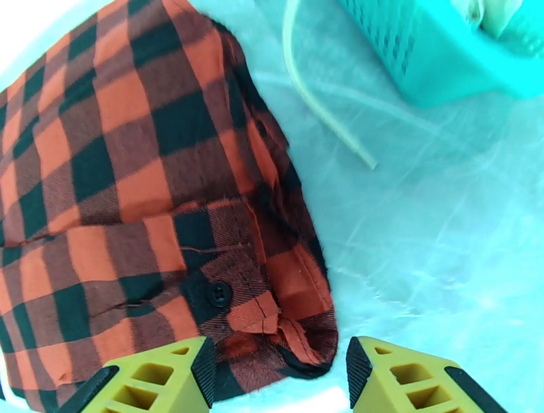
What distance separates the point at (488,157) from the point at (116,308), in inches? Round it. Around 11 in
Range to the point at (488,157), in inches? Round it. Around 6 in
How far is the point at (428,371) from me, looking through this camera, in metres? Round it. Around 0.06 m
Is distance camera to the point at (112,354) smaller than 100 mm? No
